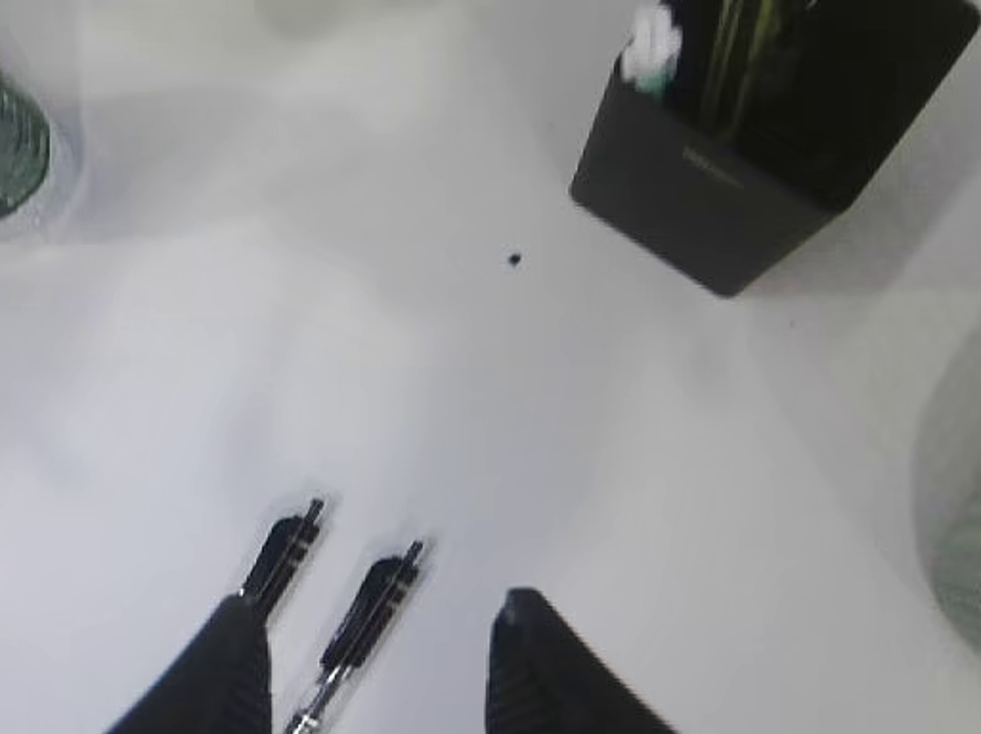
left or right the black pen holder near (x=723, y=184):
right
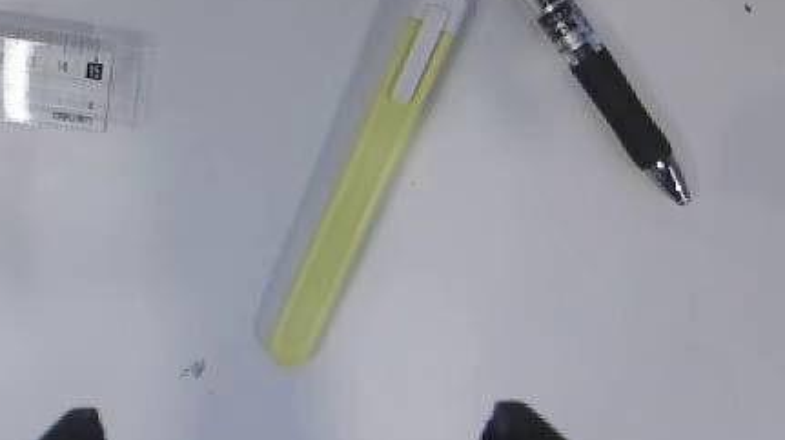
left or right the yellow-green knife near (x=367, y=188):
right
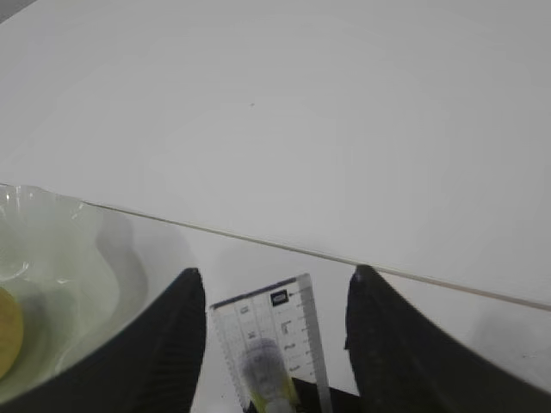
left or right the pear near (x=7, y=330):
left
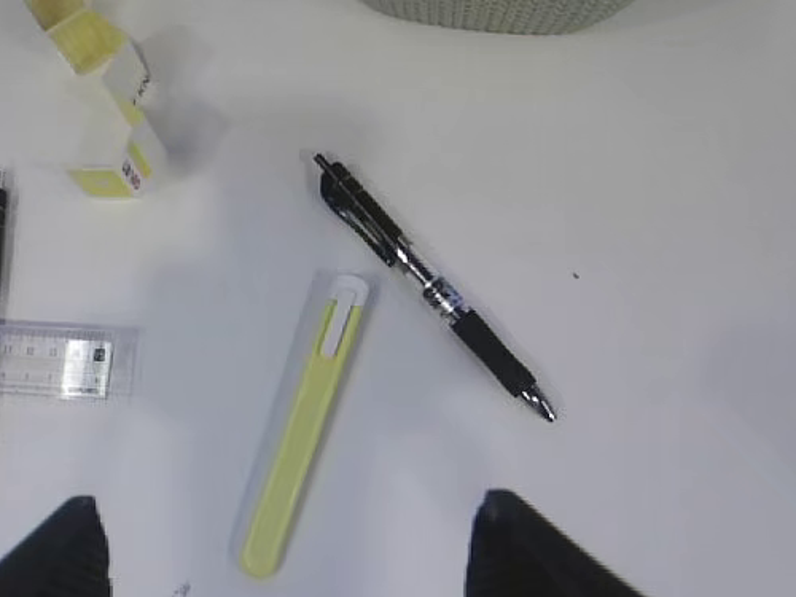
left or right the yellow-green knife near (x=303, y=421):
right
